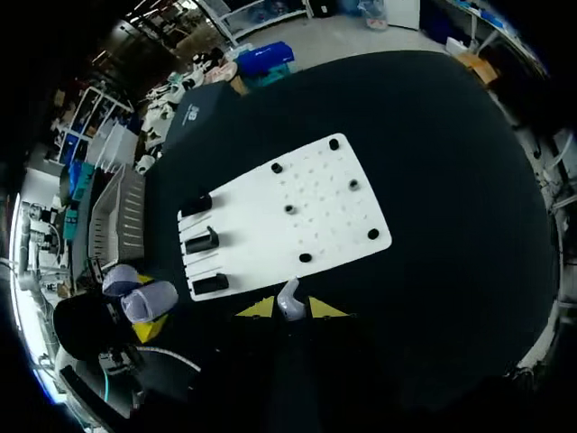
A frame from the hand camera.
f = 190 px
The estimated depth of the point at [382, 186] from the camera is 8.2 inches.
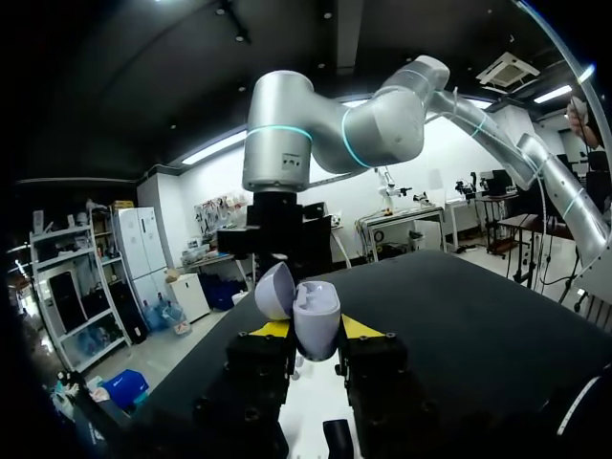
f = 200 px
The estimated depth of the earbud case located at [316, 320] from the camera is 3.5 inches.
